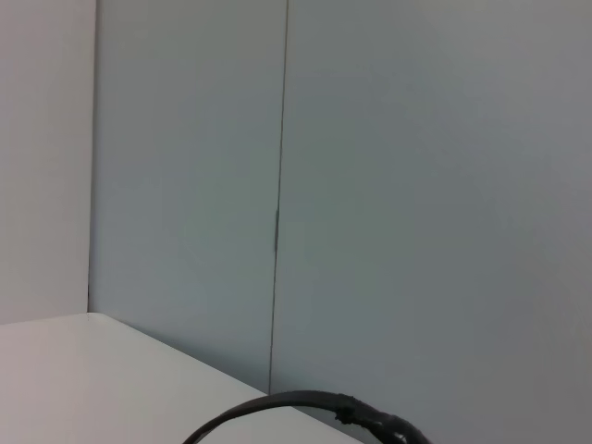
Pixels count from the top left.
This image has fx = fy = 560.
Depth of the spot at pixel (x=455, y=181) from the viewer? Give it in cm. 46.8
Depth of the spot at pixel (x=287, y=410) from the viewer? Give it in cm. 57.8
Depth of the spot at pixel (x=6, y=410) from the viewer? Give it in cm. 53.4
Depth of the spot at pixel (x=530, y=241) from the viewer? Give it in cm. 42.6
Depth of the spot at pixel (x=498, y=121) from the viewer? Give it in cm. 44.0
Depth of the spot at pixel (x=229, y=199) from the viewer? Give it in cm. 66.2
